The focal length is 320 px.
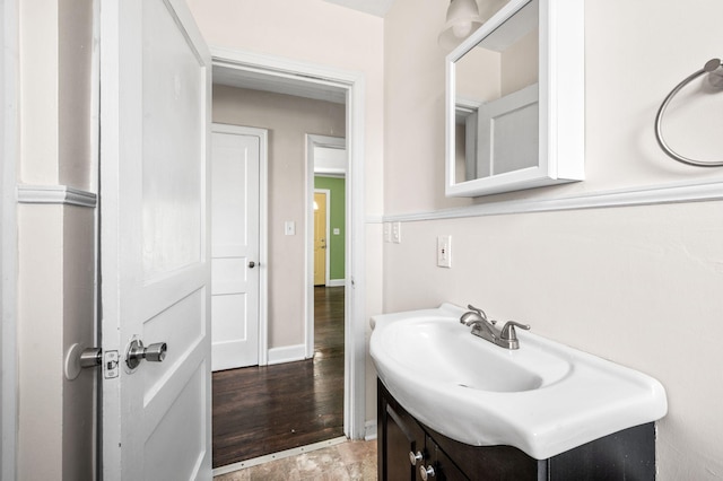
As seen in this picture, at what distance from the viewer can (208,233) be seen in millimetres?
1398

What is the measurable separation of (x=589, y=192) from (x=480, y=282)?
0.45 meters

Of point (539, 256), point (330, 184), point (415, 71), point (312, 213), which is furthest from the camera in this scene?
point (330, 184)

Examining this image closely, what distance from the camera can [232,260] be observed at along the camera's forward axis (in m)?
2.62

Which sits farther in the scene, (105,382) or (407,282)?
(407,282)

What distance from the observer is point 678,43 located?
1.96 ft

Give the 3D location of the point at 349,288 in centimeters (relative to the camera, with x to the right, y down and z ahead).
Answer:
(-7, 27, 180)

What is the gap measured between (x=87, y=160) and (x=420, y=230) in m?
1.19

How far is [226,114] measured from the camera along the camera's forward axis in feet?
8.45

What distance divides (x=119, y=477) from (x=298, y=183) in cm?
233

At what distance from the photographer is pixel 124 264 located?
2.45 ft

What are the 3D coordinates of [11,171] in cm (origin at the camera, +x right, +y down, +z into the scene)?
(-81, -16, 74)

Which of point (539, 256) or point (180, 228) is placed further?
point (180, 228)

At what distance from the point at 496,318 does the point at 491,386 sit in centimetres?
24

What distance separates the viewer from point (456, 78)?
3.63ft

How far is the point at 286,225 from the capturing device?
110 inches

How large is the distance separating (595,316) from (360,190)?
1.22 meters

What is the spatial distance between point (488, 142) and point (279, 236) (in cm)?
211

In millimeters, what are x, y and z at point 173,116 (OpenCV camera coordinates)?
(-618, -406, 1062)

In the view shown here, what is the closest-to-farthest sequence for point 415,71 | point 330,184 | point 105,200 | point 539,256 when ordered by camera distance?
1. point 105,200
2. point 539,256
3. point 415,71
4. point 330,184

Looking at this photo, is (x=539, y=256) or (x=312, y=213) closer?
(x=539, y=256)

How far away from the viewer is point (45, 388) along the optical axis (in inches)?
30.0

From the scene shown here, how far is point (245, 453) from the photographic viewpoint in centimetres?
165
